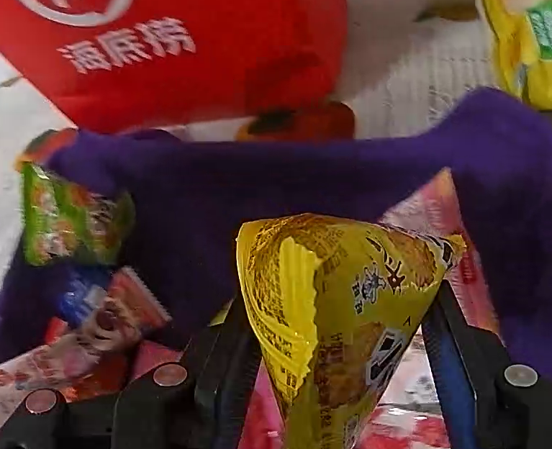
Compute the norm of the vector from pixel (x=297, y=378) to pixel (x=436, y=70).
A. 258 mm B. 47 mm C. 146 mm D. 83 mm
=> A. 258 mm
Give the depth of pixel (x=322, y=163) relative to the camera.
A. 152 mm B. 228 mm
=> B. 228 mm
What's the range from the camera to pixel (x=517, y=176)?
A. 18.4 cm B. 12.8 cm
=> A. 18.4 cm
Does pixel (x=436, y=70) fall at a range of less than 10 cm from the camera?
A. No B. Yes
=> A. No
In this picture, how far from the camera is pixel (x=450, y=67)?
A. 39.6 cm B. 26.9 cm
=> B. 26.9 cm
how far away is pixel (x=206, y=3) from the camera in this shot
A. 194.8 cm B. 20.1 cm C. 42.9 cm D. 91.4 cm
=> B. 20.1 cm
